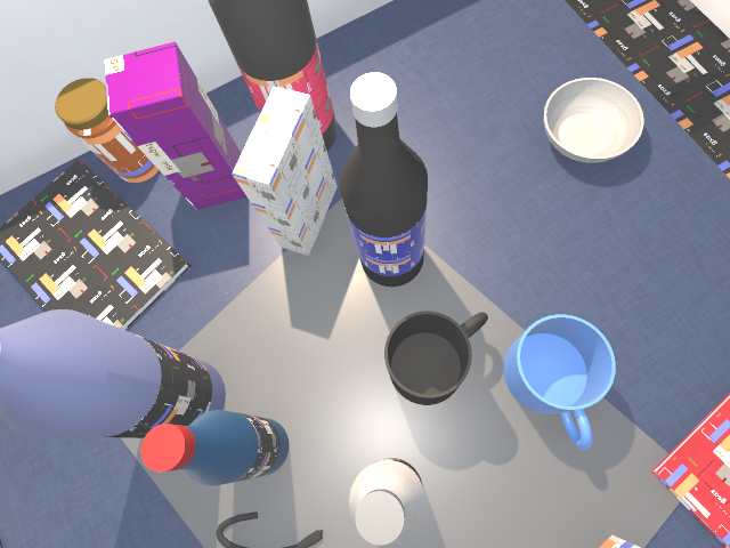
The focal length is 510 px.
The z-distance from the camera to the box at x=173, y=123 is 49.7 cm.
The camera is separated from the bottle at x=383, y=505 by 31.0 cm.
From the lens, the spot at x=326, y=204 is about 62.4 cm away.
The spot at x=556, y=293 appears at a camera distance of 57.8 cm.
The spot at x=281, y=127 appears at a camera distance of 46.6 cm.
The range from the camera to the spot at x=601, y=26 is 151.1 cm.
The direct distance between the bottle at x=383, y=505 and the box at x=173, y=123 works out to 39.8 cm.
